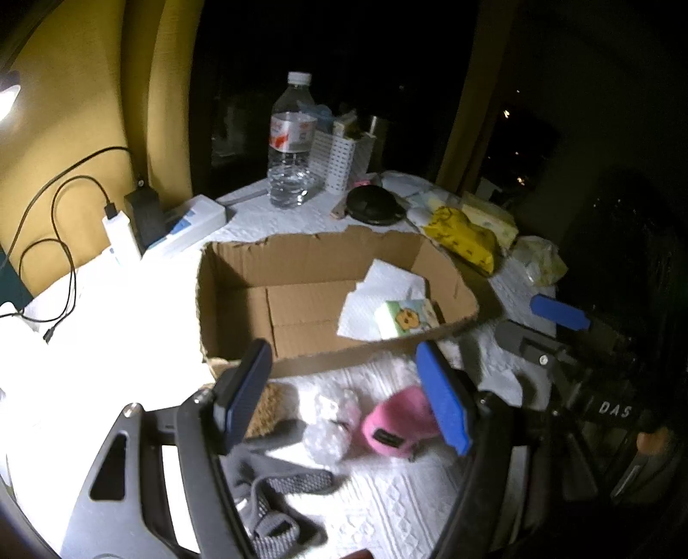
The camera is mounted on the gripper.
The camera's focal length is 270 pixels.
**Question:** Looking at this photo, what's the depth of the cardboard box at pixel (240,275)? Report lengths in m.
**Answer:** 0.270

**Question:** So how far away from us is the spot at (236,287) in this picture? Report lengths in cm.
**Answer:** 27.8

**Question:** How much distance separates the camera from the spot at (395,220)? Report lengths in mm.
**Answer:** 460

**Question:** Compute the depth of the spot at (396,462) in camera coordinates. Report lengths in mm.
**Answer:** 187

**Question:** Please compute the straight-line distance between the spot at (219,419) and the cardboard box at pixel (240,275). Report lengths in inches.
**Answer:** 8.7

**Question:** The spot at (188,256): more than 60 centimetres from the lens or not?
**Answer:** No

